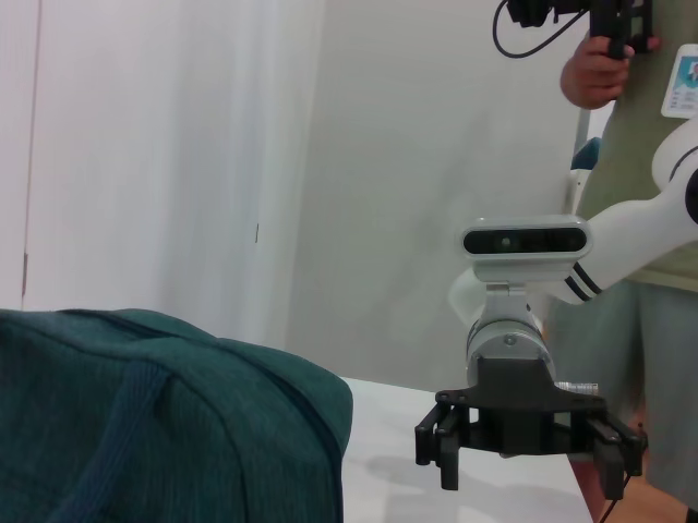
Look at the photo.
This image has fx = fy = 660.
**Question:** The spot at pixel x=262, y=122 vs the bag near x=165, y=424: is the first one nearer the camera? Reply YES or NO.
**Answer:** NO

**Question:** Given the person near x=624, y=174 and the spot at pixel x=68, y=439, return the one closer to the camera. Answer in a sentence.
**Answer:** In this photo, of the person near x=624, y=174 and the spot at pixel x=68, y=439, the one closer to the camera is the spot at pixel x=68, y=439.

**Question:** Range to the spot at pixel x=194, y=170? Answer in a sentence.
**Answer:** From the viewpoint of this photo, the spot at pixel x=194, y=170 is 102.7 centimeters away.

